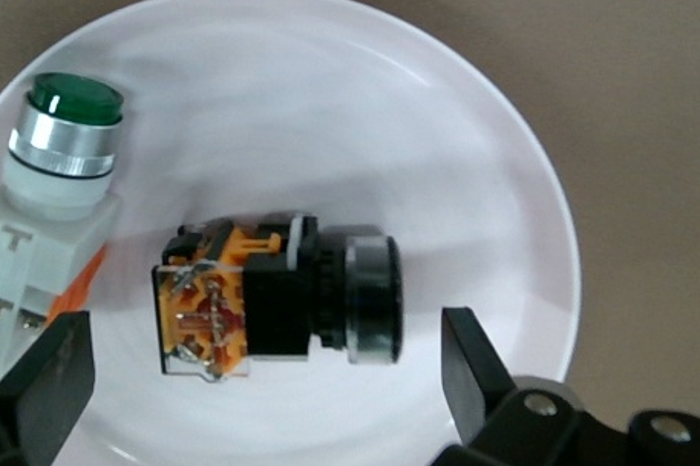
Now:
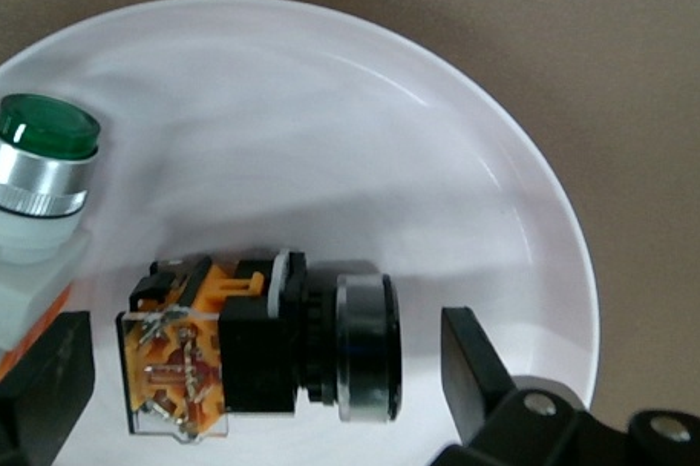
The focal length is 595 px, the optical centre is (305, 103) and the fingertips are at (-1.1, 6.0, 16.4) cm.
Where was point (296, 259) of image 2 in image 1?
[309, 223]
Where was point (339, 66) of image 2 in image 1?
[348, 49]
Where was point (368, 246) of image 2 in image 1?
[374, 212]
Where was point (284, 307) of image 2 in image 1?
[301, 262]
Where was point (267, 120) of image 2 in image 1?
[282, 98]
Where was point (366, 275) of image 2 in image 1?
[373, 236]
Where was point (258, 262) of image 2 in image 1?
[275, 226]
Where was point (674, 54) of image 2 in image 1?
[650, 40]
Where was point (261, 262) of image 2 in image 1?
[277, 226]
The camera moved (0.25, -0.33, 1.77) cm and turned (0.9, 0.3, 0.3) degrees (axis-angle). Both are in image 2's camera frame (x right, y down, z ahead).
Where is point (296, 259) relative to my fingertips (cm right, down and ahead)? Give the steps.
Same point in image 1: (309, 223)
Lens distortion: small
Corrected for the turn = (309, 223) rotated by (-0.9, -0.3, -0.3) degrees = (307, 233)
Parallax in y = 233 − 259 = -26 px
Pixels from centre = 233 − 103 = 130 px
Depth = (focal length × move down − pixels from centre × move ahead) ÷ parallax = (595 × (-0.33) − 130 × 1.77) ÷ (-26) = (-196.35 − 230.1) ÷ (-26) = -426.45 ÷ (-26) = 16.4 cm
Right of the camera = (x − centre x) × depth ÷ focal length = (296 − 305) × 16.4 ÷ 595 = -0.2 cm
Down from the camera = (y − centre y) × depth ÷ focal length = (259 − 103) × 16.4 ÷ 595 = 4.3 cm
From the fingertips = (right, down, depth) − fingertips = (-0.2, 4.3, 16.4) − (-1.1, 6.0, 16.4) = (0.9, -1.7, 0.0) cm
Would closing now pinch that exact spot? maybe
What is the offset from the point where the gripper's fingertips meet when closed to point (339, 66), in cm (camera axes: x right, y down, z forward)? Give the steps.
Same point in image 1: (348, 49)
Lens distortion: small
Corrected for the turn = (348, 49) rotated by (-0.9, -0.3, -0.3) degrees = (345, 58)
Parallax in y = 58 − 66 = -8 px, too small to triangulate
Depth by eye ≈ 14.7 cm
Right of the camera = (x − centre x) × depth ÷ focal length = (339 − 305) × 14.7 ÷ 595 = 0.8 cm
Down from the camera = (y − centre y) × depth ÷ focal length = (66 − 103) × 14.7 ÷ 595 = -0.9 cm
From the fingertips = (right, down, depth) − fingertips = (0.8, -0.9, 14.7) − (-1.1, 6.0, 16.4) = (1.9, -6.9, -1.7) cm
Would closing now pinch that exact spot? no
